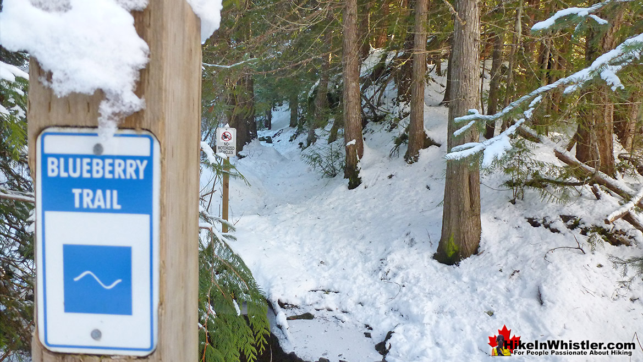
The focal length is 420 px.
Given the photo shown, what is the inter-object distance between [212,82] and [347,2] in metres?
3.37

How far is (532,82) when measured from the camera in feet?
23.0

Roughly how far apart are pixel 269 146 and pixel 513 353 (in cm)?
1257

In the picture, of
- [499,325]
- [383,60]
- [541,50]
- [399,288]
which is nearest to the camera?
[499,325]

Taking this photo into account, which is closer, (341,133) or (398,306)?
(398,306)

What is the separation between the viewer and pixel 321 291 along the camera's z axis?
5887mm

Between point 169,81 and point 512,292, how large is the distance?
5.21 metres

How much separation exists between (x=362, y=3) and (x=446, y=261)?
6319 millimetres

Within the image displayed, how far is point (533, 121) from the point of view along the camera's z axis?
5.85 meters

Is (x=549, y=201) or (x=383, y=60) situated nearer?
(x=549, y=201)

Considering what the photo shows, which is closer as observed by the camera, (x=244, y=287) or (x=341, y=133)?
(x=244, y=287)

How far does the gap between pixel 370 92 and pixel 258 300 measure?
413 inches

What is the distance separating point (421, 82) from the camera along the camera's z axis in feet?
28.5

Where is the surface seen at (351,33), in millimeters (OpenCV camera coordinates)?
(649, -3156, 8953)

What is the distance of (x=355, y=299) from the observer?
566 centimetres

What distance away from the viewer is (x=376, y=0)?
9484 mm

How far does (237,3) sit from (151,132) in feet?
12.7

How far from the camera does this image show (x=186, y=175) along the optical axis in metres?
0.99

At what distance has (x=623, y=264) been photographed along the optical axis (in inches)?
183

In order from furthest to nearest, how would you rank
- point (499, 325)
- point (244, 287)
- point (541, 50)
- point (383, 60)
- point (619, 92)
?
point (383, 60), point (541, 50), point (499, 325), point (619, 92), point (244, 287)

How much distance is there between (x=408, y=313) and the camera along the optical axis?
5.12 metres

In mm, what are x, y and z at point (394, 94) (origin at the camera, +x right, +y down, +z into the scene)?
(2113, -2521, 12148)

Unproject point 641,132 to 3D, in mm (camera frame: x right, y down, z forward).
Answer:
(5039, -766, 6570)
